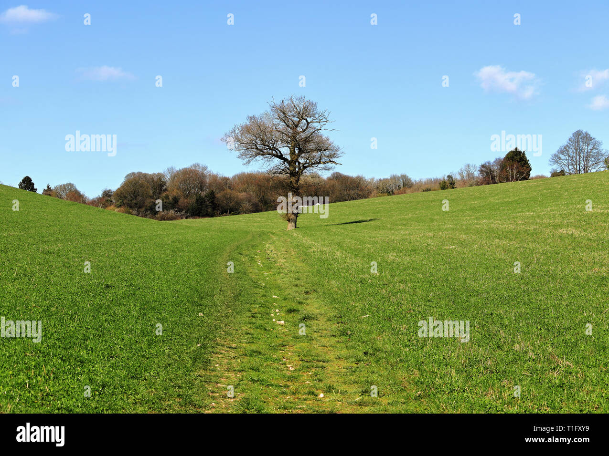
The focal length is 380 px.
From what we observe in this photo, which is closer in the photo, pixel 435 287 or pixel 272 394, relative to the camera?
pixel 272 394

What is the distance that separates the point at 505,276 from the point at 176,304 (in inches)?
512

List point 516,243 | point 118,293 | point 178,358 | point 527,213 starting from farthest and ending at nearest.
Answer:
point 527,213, point 516,243, point 118,293, point 178,358

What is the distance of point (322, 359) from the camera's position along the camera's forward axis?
9080 millimetres

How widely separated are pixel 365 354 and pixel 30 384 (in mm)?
6928

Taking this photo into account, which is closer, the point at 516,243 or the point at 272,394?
the point at 272,394

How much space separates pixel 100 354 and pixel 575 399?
944 centimetres

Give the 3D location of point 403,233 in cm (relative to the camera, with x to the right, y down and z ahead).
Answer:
(925, 47, 3542)

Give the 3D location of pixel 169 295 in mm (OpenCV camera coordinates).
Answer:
(-4895, 2456, 13737)

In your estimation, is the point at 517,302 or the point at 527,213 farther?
the point at 527,213

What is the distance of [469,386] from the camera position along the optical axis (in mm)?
7315

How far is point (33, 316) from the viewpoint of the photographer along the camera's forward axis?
1006 centimetres

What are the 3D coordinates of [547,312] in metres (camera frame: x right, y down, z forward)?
(7.10, 2.48, 11.10)

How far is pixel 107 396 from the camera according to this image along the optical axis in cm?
684

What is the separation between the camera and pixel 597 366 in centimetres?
783

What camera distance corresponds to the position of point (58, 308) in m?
10.9

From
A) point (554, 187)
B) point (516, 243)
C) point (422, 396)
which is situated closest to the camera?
point (422, 396)

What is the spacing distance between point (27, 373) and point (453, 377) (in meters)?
8.30

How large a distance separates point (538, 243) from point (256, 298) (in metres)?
18.1

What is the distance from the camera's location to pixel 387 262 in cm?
2074

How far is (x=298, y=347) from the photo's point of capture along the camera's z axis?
32.6ft

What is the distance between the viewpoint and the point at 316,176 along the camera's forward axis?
158 ft

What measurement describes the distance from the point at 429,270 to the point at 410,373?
10.4m
